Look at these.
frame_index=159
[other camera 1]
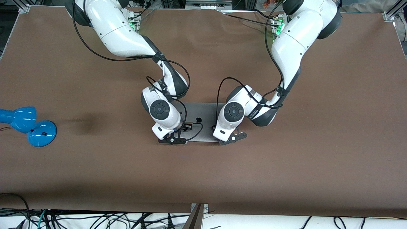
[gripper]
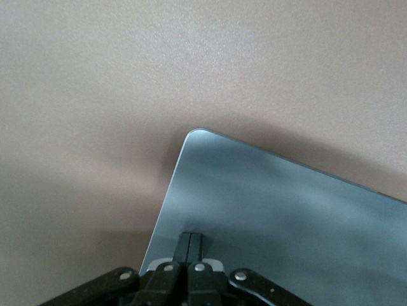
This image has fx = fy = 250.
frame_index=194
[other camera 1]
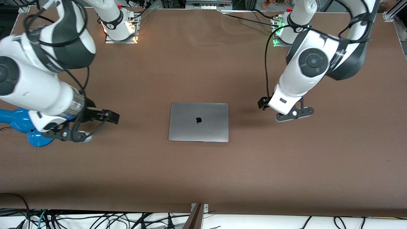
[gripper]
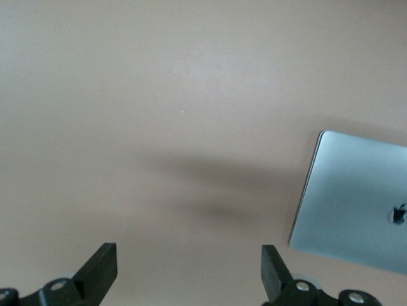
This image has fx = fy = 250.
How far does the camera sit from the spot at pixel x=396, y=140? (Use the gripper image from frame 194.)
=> 39.1 centimetres
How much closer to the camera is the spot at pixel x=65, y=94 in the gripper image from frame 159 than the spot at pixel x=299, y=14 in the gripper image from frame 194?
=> 22.0 centimetres
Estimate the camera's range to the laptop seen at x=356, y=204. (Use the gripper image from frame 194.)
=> 40.4 centimetres
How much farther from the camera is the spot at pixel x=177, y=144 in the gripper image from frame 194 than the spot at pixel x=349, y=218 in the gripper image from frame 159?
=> 25.4 centimetres
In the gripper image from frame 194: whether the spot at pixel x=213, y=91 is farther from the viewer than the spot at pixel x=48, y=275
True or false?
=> False
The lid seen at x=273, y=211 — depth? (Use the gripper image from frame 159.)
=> 15.7 centimetres
